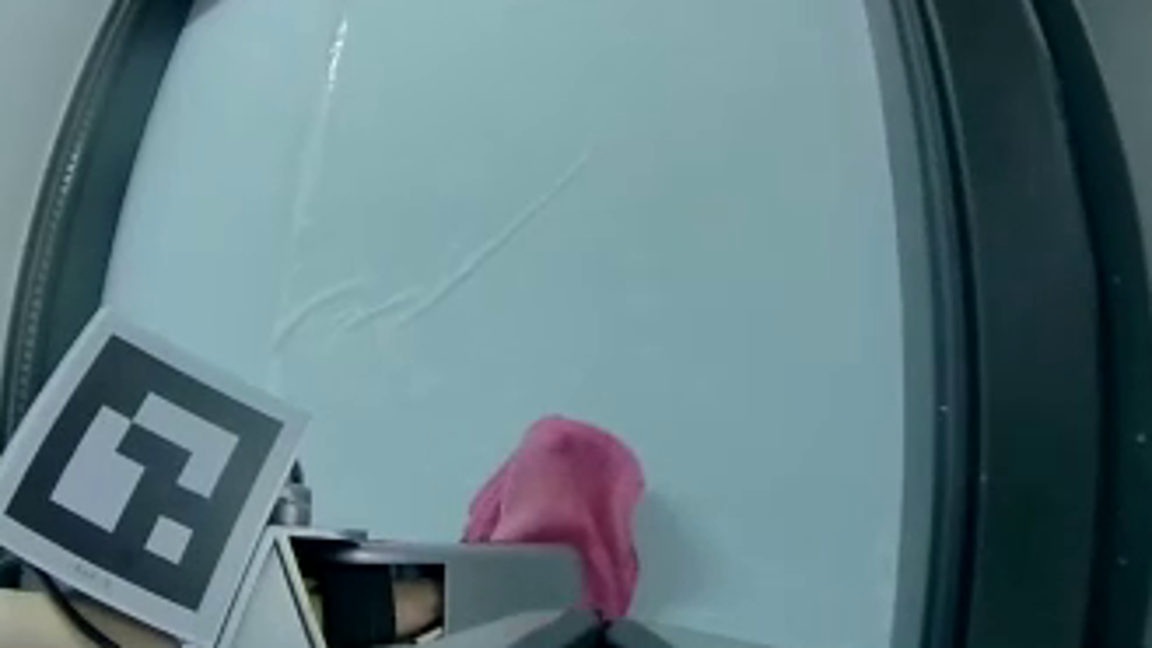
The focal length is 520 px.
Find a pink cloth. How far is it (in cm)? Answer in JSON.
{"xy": [572, 485], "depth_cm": 21.6}
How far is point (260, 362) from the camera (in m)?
0.353
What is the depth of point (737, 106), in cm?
25.4
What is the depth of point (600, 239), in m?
0.269
